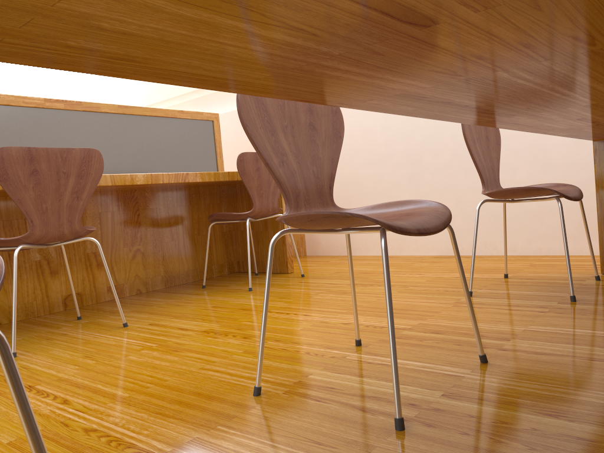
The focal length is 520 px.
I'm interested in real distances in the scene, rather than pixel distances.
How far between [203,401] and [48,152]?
112cm

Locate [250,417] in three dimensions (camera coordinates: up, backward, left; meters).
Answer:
(-0.38, -1.05, 0.10)

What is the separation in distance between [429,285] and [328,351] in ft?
3.21

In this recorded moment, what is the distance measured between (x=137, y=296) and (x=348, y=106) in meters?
2.23

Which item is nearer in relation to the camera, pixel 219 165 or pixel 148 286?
pixel 148 286

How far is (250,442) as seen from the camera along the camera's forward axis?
0.94 meters

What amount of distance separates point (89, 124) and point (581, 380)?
2457 mm

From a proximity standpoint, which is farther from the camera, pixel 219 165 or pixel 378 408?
pixel 219 165

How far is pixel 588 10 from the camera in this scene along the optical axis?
429 mm

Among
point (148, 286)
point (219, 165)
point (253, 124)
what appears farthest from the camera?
point (219, 165)

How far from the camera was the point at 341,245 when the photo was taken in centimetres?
375

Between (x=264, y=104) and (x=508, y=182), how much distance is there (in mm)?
2158

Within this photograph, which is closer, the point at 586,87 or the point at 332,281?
the point at 586,87

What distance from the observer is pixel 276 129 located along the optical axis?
1232mm

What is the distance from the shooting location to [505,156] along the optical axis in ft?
9.70

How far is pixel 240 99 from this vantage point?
114cm

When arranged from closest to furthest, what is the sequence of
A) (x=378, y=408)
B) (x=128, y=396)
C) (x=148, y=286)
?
(x=378, y=408)
(x=128, y=396)
(x=148, y=286)

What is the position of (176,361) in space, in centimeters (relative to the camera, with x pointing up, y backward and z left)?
(-38, -149, 36)

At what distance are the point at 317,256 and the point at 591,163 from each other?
1.88 metres

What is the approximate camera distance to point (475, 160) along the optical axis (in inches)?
79.1

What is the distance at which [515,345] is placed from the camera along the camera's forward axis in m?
1.36

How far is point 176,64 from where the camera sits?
48cm

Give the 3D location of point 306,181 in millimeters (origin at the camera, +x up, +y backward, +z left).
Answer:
(109, -1275, -11)
